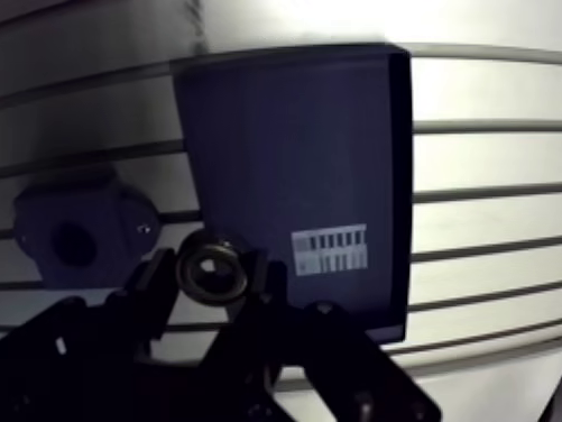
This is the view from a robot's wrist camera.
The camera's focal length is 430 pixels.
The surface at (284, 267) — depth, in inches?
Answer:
It's about 6.6 inches away.
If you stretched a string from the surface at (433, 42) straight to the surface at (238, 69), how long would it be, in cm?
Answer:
That's roughly 11.8 centimeters.
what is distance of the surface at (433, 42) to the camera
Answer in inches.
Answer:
Looks like 9.2 inches.
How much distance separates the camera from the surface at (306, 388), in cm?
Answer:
Around 36.2 centimeters.
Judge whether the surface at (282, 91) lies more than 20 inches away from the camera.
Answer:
No
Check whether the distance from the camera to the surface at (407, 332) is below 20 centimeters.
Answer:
No
